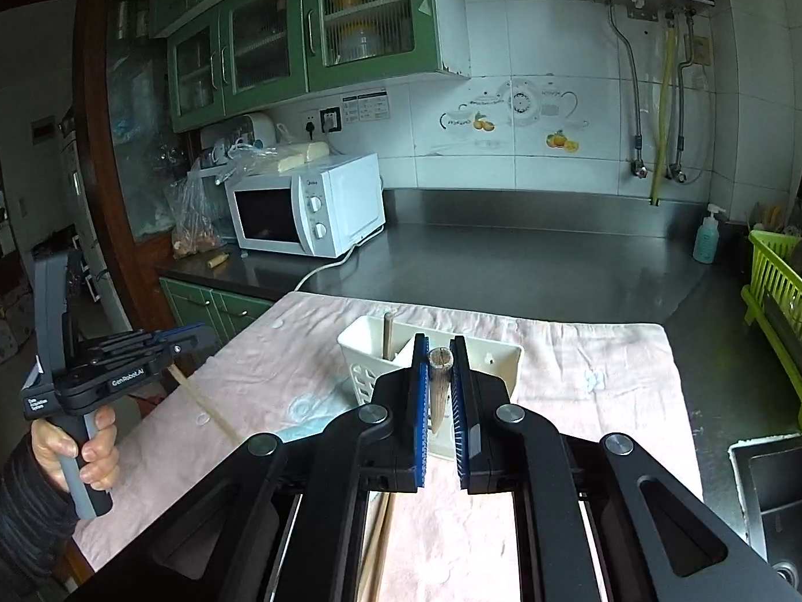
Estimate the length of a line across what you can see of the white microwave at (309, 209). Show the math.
True size ~ 25.3 cm
Opposite edges: (299, 166), (320, 256)
Apparent size = sqrt((320 - 299)**2 + (256 - 166)**2) = 92 px
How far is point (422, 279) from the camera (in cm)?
82.0
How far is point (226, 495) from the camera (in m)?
0.051
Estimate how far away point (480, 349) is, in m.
0.361
